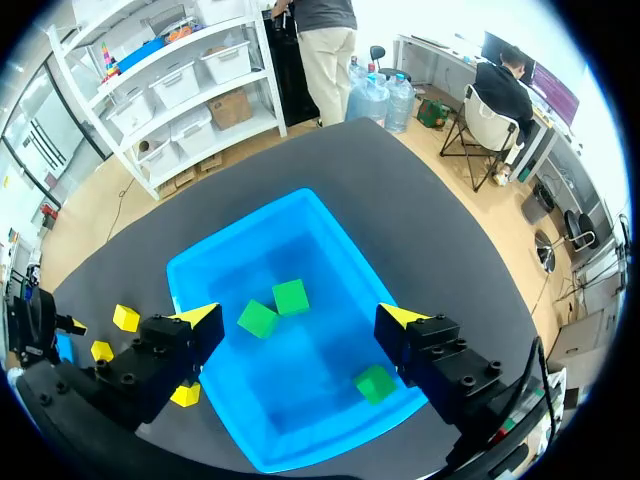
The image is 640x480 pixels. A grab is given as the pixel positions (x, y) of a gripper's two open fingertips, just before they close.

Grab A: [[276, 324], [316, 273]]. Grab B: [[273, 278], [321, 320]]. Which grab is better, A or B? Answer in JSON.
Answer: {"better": "B", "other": "finger_hits_object"}

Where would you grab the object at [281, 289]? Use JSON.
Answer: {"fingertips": [[264, 289], [290, 329]]}

